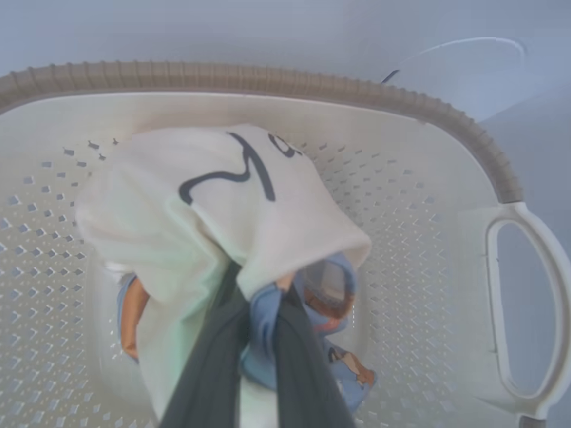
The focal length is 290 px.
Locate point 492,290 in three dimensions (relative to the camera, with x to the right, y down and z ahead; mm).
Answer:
(127, 47, 188)

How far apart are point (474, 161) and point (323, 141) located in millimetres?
86

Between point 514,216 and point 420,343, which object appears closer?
point 514,216

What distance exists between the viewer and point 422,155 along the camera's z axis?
0.181m

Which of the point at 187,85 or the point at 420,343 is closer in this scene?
the point at 187,85

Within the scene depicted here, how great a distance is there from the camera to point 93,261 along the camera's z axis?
184mm

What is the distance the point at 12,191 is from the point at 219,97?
110mm

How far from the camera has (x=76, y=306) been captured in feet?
0.556

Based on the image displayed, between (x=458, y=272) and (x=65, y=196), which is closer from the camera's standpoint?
(x=65, y=196)

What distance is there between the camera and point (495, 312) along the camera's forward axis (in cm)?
18.6

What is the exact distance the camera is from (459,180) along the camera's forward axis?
18.5cm

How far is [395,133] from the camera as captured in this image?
16.7 cm

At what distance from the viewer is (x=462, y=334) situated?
8.00 inches

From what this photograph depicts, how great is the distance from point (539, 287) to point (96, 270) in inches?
15.96

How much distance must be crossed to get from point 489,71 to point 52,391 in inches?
13.08

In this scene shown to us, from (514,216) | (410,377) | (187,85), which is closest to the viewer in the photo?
(187,85)

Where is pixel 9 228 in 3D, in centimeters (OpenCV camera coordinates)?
(-13.4, 0.7, 13.2)

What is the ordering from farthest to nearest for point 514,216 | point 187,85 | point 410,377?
point 410,377 → point 514,216 → point 187,85

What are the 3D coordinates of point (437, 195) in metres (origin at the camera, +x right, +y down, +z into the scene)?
(0.100, -0.012, 0.201)

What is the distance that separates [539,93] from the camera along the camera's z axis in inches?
9.29

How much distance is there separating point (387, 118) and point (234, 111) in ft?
0.258

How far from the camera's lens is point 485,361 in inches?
7.42

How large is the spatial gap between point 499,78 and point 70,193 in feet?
0.941
